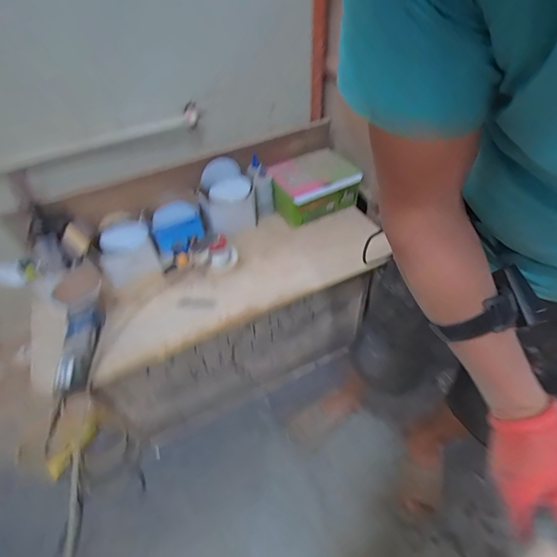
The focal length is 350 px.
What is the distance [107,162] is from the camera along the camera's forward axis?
3.121 ft

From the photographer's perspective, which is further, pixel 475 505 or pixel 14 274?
pixel 475 505

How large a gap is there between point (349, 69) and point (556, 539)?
43.3 cm

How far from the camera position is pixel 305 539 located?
0.963m

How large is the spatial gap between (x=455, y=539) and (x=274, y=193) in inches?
41.30

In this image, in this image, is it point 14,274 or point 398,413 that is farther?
point 398,413

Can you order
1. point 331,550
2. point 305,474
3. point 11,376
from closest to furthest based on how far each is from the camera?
1. point 331,550
2. point 305,474
3. point 11,376

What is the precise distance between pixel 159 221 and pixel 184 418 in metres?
0.600

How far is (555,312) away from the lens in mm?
428

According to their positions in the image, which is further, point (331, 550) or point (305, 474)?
point (305, 474)

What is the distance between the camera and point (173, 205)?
3.346ft

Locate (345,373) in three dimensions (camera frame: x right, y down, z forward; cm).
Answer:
(22.5, 32.2, 117.9)

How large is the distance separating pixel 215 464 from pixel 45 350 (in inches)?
22.77

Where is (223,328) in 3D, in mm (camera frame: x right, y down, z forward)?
(-138, 124, 872)

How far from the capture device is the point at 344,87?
0.286 metres

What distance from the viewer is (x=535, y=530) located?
0.315 metres

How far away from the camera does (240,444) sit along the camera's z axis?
109.1 centimetres

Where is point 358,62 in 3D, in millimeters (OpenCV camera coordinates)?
(59, -160, 259)

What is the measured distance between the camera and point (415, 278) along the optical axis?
0.389 metres

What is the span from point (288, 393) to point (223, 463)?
11.37 inches

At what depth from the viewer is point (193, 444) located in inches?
42.03

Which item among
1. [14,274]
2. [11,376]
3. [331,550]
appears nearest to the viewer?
[14,274]

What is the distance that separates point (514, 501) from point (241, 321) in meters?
0.651
